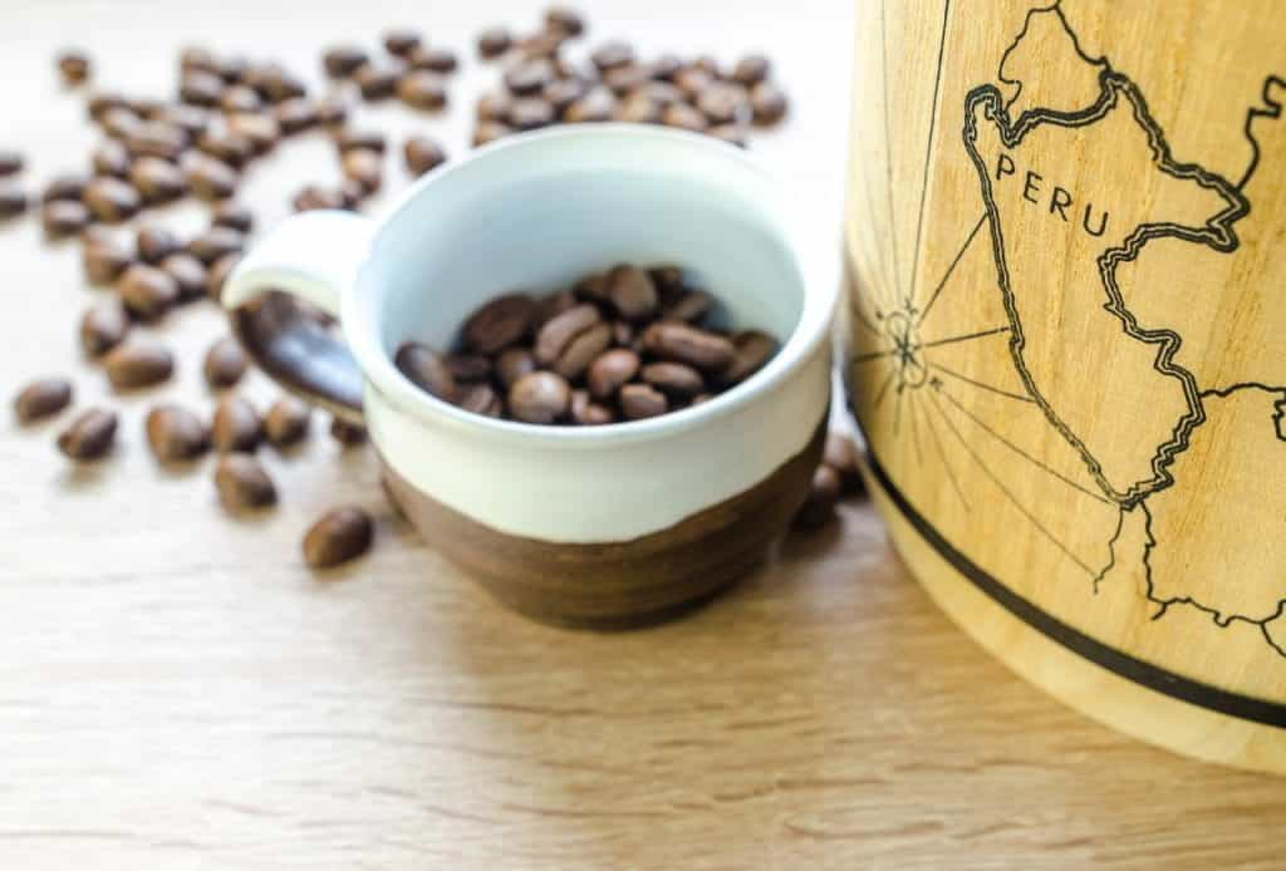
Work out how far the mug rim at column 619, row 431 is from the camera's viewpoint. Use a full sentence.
The mug rim at column 619, row 431 sits 26.5 cm from the camera.
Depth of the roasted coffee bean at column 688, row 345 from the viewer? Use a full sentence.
In this image, the depth of the roasted coffee bean at column 688, row 345 is roughly 30.3 cm.
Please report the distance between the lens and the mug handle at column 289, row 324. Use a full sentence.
The camera sees the mug handle at column 289, row 324 at a depth of 31.6 cm.
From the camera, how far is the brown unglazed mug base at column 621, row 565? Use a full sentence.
The brown unglazed mug base at column 621, row 565 sits 27.8 cm from the camera.
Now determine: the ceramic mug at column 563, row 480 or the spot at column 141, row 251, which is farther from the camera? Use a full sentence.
Given the ceramic mug at column 563, row 480 and the spot at column 141, row 251, the farther one from the lens is the spot at column 141, row 251.
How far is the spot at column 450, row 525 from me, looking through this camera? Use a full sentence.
From the lens, the spot at column 450, row 525 is about 28.1 cm away.
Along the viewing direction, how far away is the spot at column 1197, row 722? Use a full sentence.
The estimated depth of the spot at column 1197, row 722 from the camera is 27.1 cm.
